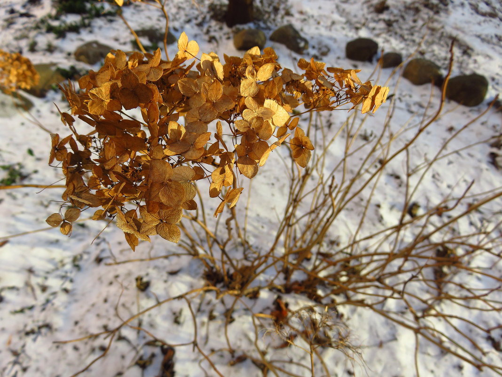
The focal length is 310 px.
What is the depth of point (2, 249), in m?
0.86
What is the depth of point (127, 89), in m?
0.36
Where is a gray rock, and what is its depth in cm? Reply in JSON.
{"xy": [467, 89], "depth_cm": 146.9}
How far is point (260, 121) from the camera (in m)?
0.36
